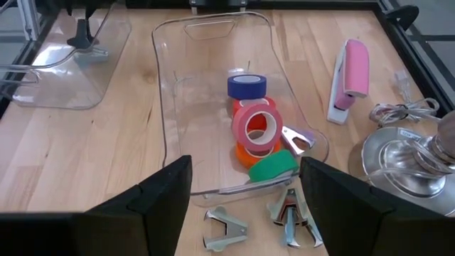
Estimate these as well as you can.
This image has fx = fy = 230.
Operator: To drag the plain pink roll at x=263, y=143 away from the pink stapler at x=351, y=73, should I pull it leftward in the picture?
Robot: Yes.
Operator: Suppose a light puff of air blows the pink stapler at x=351, y=73 slightly toward the camera's left. Do the pink stapler at x=351, y=73 and the plain pink roll at x=263, y=143 end up closer together or further apart?
Robot: Closer together.
